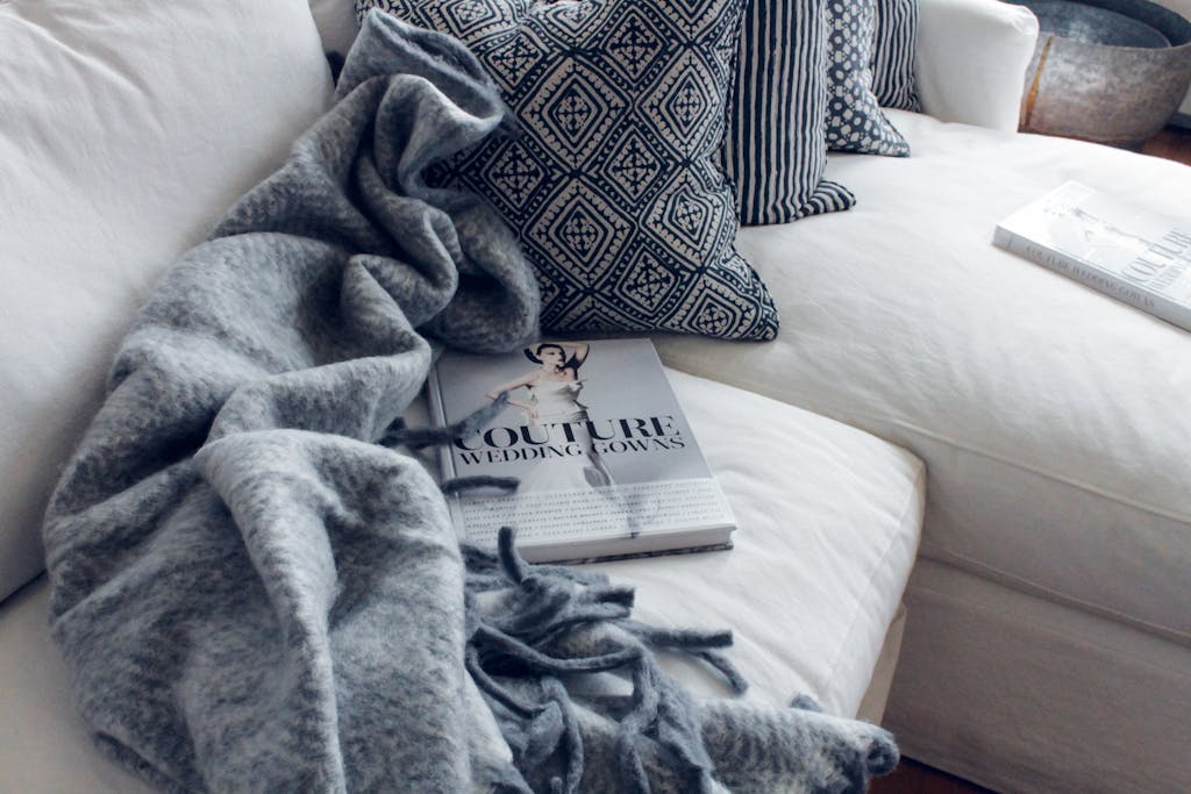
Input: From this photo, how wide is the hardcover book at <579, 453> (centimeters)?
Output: Approx. 21.1 centimeters.
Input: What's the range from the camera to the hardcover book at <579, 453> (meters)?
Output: Approx. 1.418 meters.
